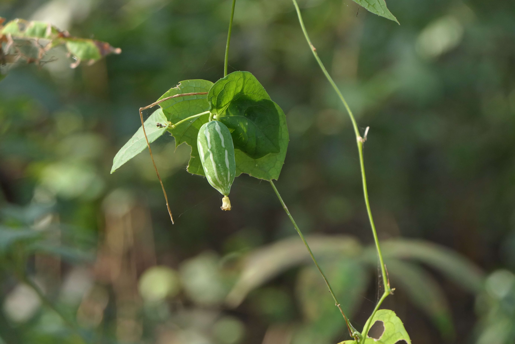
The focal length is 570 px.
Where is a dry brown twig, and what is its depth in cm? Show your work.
Position in the image: (149, 144)
Endpoints: (166, 97), (171, 223)
Size in the image = √((171 - 166)² + (223 - 97)²) = 126 px
True size ≈ 6.3 cm
Depth = focal length · true size / size in the image = 570 · 6.3 / 126 = 28.5 cm
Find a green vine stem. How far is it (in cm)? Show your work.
Position in the image: (316, 263)
Endpoints: (271, 181), (356, 338)
Size in the image = √((356 - 271)² + (338 - 181)²) = 179 px
True size ≈ 9.4 cm
Depth = focal length · true size / size in the image = 570 · 9.4 / 179 = 29.9 cm
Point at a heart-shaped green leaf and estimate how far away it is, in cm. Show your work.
Position in the image: (186, 111)
Endpoints: (186, 80), (191, 172)
Size in the image = √((191 - 186)² + (172 - 80)²) = 92 px
True size ≈ 4.8 cm
Depth = focal length · true size / size in the image = 570 · 4.8 / 92 = 29.7 cm
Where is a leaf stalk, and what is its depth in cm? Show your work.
Position in the image: (189, 118)
Endpoints: (170, 126), (208, 111)
Size in the image = √((208 - 170)² + (126 - 111)²) = 41 px
True size ≈ 2.1 cm
Depth = focal length · true size / size in the image = 570 · 2.1 / 41 = 29.2 cm
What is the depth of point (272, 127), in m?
0.30
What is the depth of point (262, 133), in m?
0.30
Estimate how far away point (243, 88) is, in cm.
29.0
